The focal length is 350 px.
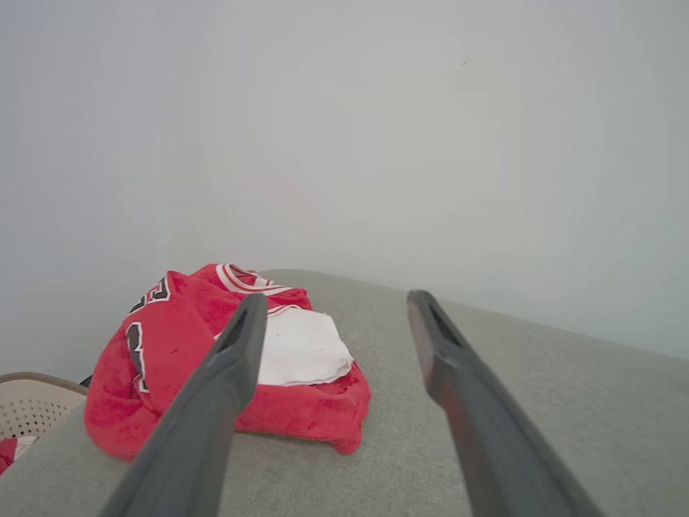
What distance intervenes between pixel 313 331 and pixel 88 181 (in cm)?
56.6

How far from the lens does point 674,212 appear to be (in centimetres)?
54.7

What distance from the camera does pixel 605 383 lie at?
0.373m

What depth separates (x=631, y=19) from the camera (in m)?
0.470

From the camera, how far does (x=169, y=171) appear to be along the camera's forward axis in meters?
0.772

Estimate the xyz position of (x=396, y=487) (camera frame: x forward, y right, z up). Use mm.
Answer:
(255, 37, -164)

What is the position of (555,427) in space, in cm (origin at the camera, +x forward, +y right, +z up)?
(30.9, 18.3, -14.7)

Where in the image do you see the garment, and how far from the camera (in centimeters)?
[181,359], 27.6 centimeters

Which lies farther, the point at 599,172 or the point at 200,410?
the point at 599,172

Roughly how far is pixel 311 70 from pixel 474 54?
0.264m

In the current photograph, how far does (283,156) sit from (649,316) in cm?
71.3

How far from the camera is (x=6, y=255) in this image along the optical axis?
542 millimetres

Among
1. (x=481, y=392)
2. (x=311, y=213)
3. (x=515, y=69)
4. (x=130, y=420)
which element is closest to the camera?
(x=481, y=392)

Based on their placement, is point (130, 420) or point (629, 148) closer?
point (130, 420)

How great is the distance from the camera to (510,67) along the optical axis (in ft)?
1.725

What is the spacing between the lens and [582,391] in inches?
14.04

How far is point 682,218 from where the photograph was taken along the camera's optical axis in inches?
21.55

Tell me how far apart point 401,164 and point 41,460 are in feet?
1.909
